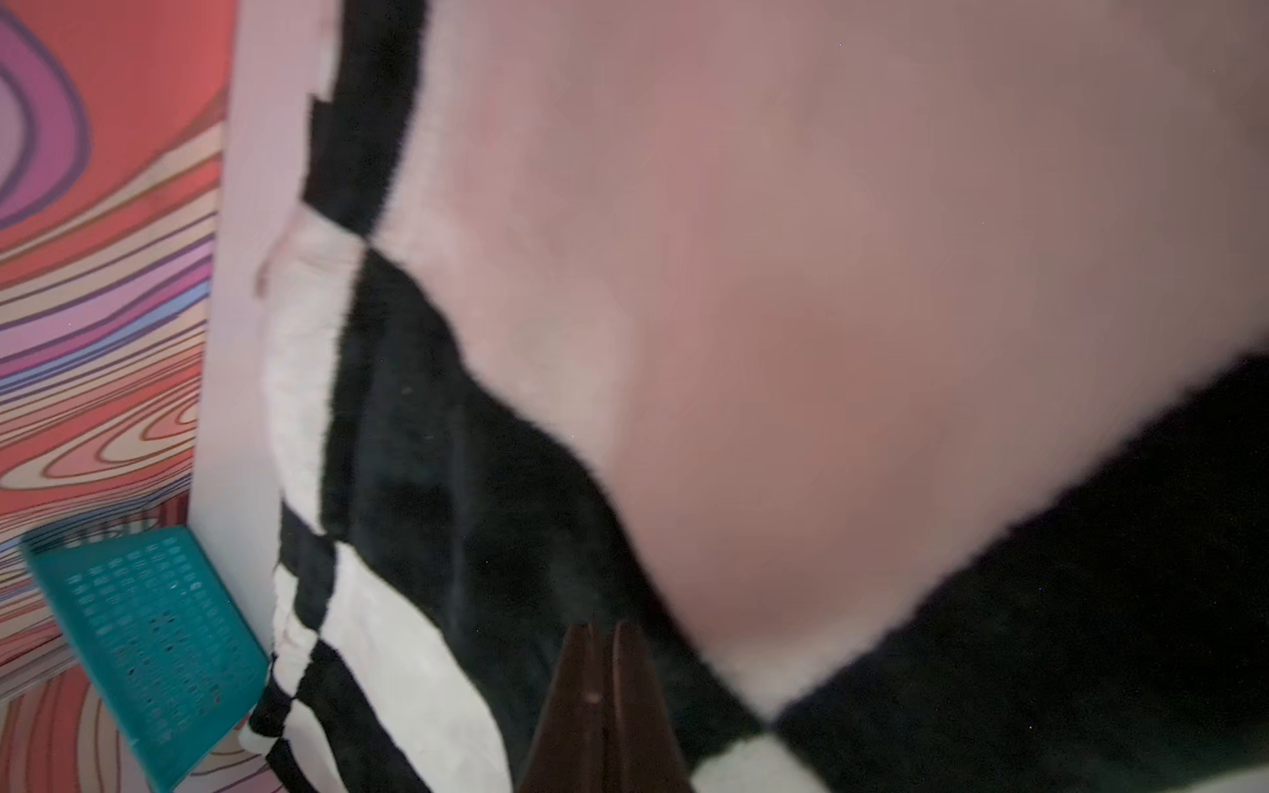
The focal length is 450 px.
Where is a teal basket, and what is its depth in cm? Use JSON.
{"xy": [174, 662], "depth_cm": 42.7}
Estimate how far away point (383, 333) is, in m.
0.136
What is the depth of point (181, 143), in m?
0.235
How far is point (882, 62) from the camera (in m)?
0.068
